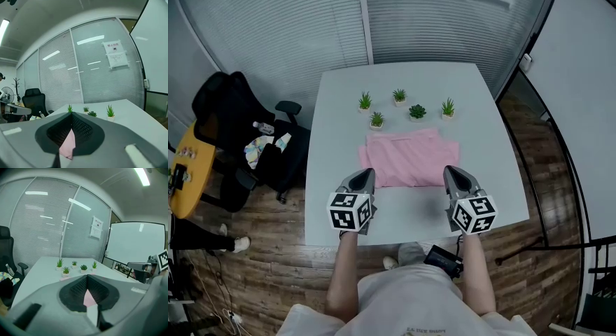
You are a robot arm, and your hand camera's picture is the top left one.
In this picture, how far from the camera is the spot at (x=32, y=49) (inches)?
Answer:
The depth is 51.8 inches.
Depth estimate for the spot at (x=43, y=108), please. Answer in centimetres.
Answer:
Maybe 99.6 centimetres.
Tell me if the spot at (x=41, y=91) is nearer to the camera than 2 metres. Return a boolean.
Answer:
true
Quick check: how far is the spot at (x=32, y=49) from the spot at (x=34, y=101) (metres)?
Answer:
It comes to 1.808 metres.
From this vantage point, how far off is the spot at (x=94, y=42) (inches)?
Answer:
About 36.6 inches.
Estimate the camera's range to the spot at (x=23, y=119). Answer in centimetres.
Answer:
That's 51.8 centimetres.
